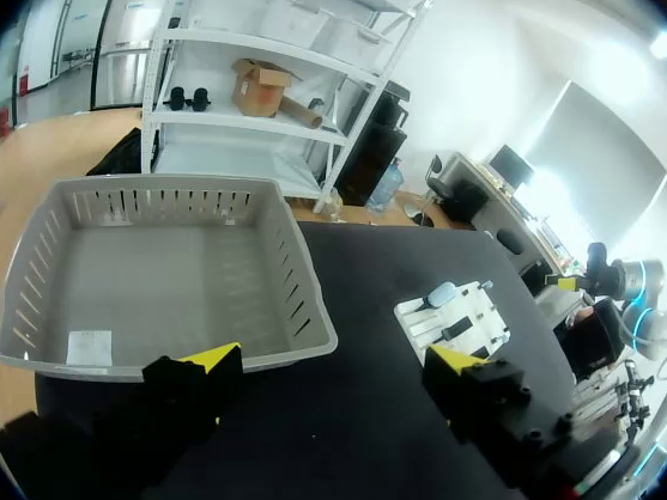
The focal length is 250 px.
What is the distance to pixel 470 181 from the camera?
8.141ft

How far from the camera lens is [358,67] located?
1039 millimetres

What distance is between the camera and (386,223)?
2.017 m

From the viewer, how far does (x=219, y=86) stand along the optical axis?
118.1 cm

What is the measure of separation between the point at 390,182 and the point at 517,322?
61.90 inches

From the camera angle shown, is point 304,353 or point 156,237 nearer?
point 304,353

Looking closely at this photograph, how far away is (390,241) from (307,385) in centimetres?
33.1

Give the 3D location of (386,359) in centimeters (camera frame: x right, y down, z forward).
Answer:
(6.8, 14.0, 29.6)

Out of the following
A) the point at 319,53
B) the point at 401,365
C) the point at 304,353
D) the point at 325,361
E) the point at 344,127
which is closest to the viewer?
the point at 304,353

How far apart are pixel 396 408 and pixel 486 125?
2.856 metres

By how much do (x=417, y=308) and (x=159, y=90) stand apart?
173.8 centimetres

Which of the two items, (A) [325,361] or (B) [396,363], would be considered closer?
(A) [325,361]

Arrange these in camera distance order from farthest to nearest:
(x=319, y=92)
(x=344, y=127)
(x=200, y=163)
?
(x=344, y=127), (x=319, y=92), (x=200, y=163)

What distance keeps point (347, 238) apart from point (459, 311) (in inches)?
9.85

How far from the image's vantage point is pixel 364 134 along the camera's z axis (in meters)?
1.531

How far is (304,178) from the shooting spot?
5.548 feet

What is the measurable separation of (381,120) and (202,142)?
4.131 ft

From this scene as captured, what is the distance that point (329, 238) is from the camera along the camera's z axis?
0.417m

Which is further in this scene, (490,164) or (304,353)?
(490,164)

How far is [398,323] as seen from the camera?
348 mm

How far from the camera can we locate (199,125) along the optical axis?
4.529 feet

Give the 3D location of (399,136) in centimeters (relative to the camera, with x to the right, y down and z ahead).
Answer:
(45.4, -78.3, 157.6)

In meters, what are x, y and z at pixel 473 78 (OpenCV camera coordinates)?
(1.276, -1.577, 1.636)
